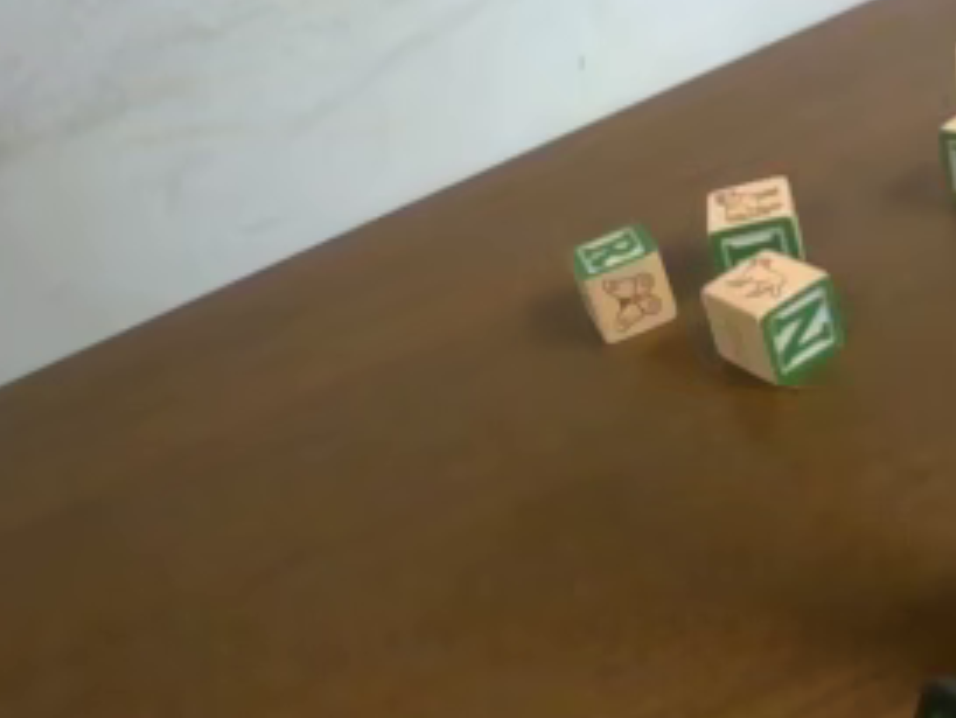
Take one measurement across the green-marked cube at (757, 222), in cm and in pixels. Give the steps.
Physical size ≈ 3.1 cm
Edge pixels: (707, 233), (797, 215)
Apparent size = sqrt((797 - 707)^2 + (233 - 215)^2) = 92 px
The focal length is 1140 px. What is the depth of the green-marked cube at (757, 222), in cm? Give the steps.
Depth = focal length * physical size / apparent size = 1140 * 3.1 / 92 = 38.4 cm
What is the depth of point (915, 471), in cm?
32.7
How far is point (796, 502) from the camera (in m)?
0.336
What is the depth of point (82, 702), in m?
0.396
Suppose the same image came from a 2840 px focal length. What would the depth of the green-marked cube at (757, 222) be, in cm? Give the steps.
Depth = focal length * physical size / apparent size = 2840 * 3.1 / 92 = 95.7 cm
